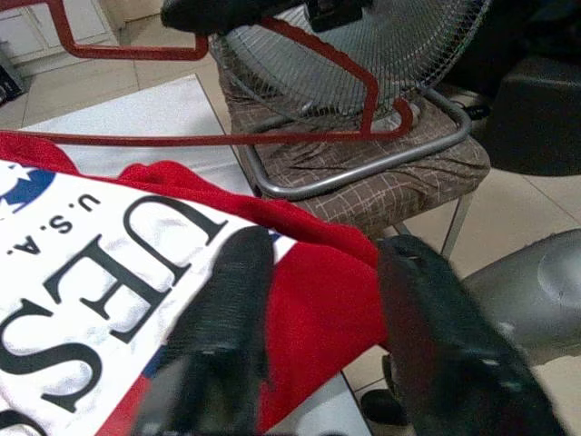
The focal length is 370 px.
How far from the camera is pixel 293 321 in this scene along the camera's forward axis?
159 mm

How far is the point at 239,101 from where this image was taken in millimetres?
842

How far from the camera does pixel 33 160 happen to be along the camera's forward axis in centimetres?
18.1

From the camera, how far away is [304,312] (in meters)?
0.16

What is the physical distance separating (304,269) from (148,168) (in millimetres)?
92

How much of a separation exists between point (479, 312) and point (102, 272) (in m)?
0.14

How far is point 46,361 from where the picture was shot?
5.05 inches

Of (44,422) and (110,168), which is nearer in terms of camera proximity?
(44,422)

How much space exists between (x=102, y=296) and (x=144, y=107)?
0.24 meters

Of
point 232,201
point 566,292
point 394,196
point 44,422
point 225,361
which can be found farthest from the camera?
point 394,196

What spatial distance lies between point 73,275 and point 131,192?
0.04 metres

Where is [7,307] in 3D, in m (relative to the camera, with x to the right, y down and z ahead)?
(-0.104, 0.032, 0.132)

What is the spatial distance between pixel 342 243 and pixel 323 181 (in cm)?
46.8

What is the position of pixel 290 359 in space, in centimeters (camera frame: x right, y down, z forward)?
(-0.1, 6.0, 15.6)

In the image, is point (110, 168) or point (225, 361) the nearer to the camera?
point (225, 361)

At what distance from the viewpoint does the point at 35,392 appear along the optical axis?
12.6cm

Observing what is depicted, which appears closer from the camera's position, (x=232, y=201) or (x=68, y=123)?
(x=232, y=201)

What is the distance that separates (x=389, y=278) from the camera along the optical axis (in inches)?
3.59

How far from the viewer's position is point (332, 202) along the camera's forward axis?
2.111 feet

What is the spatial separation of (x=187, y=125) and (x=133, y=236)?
7.10 inches

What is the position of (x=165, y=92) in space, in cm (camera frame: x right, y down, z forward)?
(-12.3, -12.1, 35.1)

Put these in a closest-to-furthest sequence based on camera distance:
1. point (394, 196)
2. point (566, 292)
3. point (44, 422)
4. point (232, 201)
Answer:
point (44, 422) < point (232, 201) < point (566, 292) < point (394, 196)

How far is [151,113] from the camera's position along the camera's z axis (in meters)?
0.33
